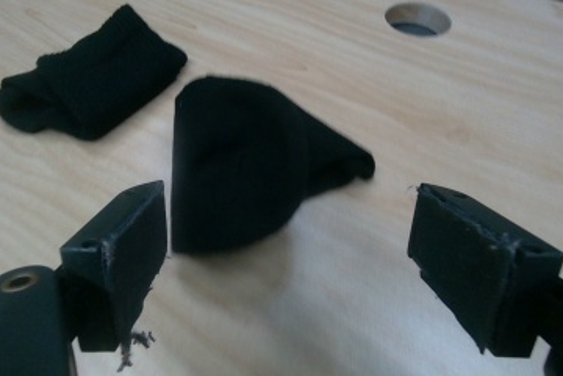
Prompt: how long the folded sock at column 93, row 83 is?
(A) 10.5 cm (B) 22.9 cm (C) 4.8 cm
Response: (A)

